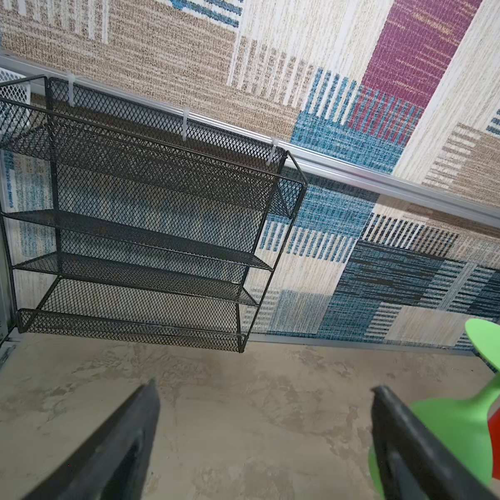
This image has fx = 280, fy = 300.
(1) How long is a straight line from the fingertips to the rack located at 139,245?
Solution: 42.9 cm
